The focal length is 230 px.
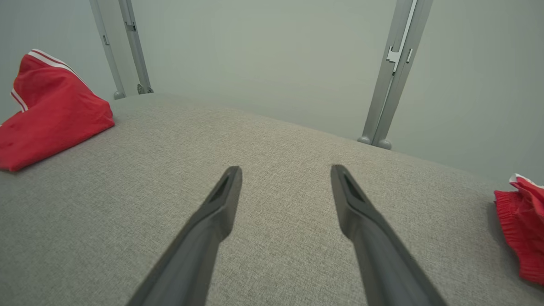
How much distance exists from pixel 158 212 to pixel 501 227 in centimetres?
37.0

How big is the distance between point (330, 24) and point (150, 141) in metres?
0.508

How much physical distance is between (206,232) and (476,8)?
2.131ft

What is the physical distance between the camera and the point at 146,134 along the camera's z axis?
367 mm

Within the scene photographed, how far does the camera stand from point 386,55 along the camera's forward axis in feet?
1.795

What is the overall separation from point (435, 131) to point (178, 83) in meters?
0.895

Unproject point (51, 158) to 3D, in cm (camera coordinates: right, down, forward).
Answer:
(-30.8, 0.7, 31.2)

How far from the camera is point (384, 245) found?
0.221ft

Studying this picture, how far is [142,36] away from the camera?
87.5 cm

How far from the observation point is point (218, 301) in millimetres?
166

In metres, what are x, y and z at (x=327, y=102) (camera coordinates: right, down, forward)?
(0.168, -0.151, 0.671)

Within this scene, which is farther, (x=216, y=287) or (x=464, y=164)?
(x=464, y=164)

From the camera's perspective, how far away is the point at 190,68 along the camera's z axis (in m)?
0.843

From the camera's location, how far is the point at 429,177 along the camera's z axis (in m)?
0.310

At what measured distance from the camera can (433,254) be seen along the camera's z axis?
7.92 inches

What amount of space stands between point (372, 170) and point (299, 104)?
44.5 cm

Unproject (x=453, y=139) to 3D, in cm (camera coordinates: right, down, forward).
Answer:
(47.0, -3.4, 56.6)

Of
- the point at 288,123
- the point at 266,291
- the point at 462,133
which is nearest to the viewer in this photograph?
the point at 266,291

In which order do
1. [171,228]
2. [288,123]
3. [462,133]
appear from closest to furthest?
[171,228] < [288,123] < [462,133]

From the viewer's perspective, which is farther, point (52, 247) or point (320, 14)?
point (320, 14)

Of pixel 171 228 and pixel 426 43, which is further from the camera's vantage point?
pixel 426 43

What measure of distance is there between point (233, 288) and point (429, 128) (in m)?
0.628

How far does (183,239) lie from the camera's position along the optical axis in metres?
0.071
